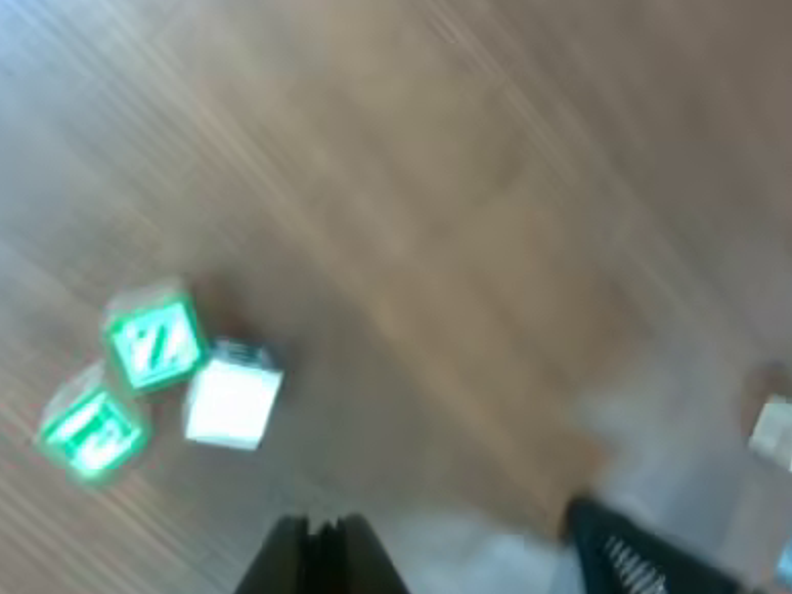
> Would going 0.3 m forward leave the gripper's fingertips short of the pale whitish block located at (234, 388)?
No
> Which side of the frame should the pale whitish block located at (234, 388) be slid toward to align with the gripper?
Right
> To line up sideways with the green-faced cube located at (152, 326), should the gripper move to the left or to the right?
Left
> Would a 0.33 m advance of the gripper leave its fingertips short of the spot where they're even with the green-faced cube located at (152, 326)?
No
